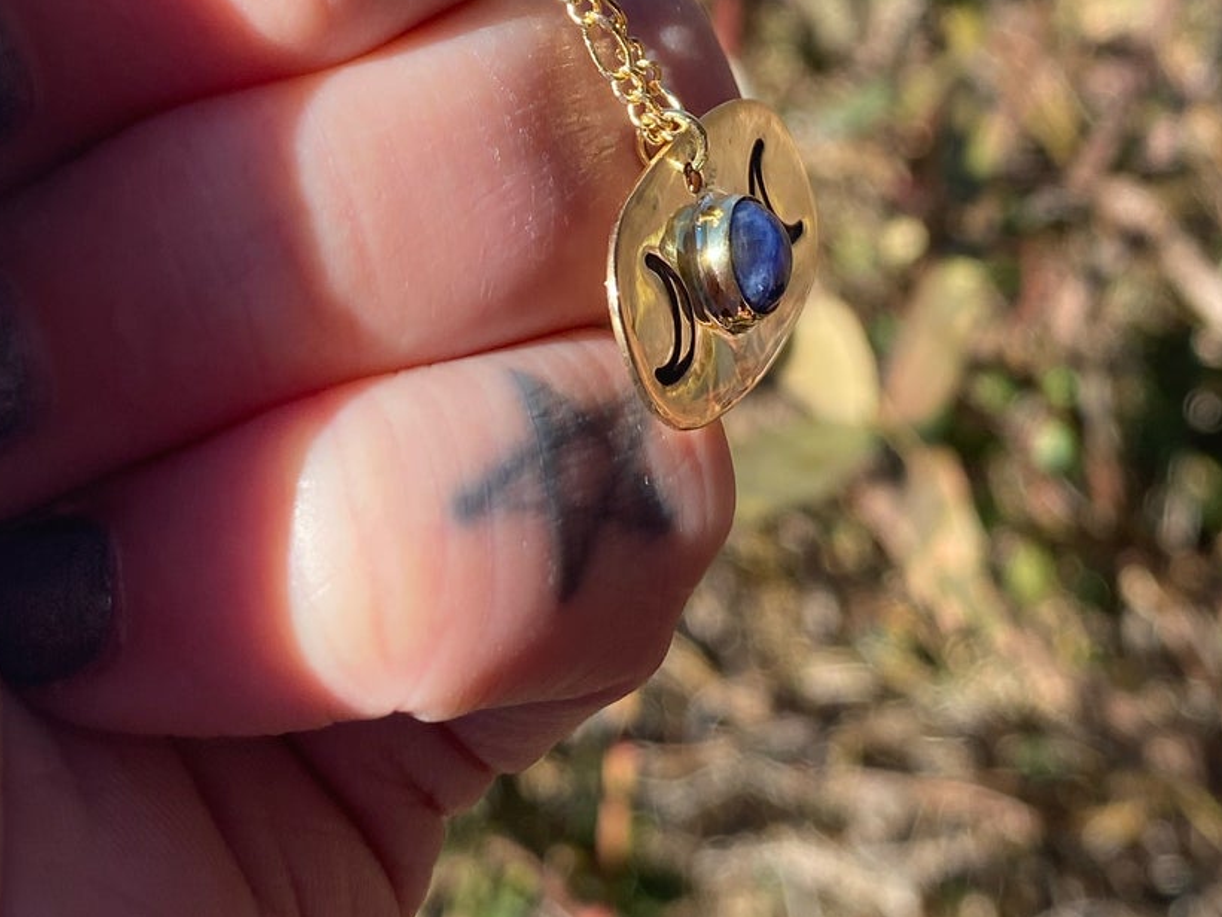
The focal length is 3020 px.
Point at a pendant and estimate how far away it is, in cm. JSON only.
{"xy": [712, 264], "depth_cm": 14.5}
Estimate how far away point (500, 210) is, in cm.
14.1
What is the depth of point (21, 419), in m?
0.140
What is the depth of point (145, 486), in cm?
14.0
